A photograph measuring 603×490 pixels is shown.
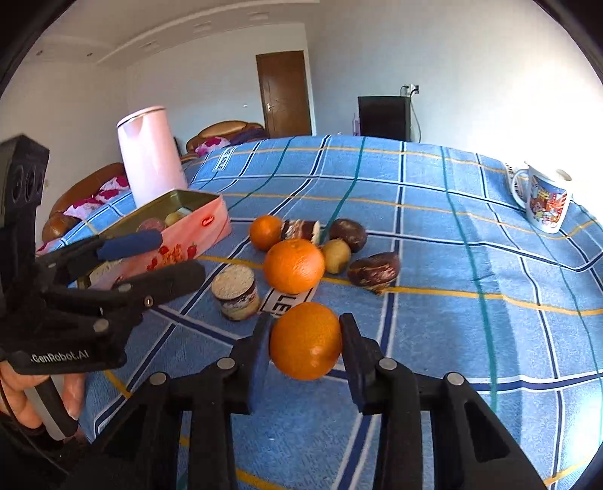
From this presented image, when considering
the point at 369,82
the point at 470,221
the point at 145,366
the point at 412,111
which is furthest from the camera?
the point at 369,82

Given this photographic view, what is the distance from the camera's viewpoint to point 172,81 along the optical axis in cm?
269.7

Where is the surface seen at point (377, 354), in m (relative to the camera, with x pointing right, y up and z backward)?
(0.028, -0.036, -0.081)

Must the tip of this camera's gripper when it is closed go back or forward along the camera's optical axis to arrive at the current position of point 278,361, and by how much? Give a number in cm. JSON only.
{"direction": "back", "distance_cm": 3.0}

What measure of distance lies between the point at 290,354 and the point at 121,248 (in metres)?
0.15

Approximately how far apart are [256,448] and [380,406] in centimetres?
7.7

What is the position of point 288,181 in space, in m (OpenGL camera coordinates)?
(-0.028, 0.135, -0.387)

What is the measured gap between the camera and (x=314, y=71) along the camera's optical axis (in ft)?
9.87

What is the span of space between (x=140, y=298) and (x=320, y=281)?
13.6cm

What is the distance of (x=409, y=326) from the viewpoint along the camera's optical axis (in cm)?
14.4

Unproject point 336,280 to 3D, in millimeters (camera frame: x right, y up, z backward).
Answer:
(26, -17, -188)

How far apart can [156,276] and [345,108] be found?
3.12 meters

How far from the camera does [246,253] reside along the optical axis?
22.9 cm

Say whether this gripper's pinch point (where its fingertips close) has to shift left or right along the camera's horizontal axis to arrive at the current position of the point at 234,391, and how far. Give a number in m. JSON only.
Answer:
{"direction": "left", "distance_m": 0.024}

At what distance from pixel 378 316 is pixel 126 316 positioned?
151mm

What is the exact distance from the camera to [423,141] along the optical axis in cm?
134.3

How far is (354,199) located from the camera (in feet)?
1.01

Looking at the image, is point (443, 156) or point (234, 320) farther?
point (443, 156)

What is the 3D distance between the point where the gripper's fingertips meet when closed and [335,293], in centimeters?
5.4

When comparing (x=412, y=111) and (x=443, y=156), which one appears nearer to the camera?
(x=443, y=156)

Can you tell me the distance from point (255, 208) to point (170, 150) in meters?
0.29

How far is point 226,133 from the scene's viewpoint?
315.2 centimetres

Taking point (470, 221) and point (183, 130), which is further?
point (183, 130)

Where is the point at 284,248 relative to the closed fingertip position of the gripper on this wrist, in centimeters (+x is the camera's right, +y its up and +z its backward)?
(-1.6, 4.5, -4.4)

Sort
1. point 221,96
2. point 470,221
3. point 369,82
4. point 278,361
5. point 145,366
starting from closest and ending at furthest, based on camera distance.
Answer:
point 278,361 → point 145,366 → point 470,221 → point 369,82 → point 221,96

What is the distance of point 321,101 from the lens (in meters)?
3.23

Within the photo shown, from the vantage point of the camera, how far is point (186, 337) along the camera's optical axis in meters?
0.15
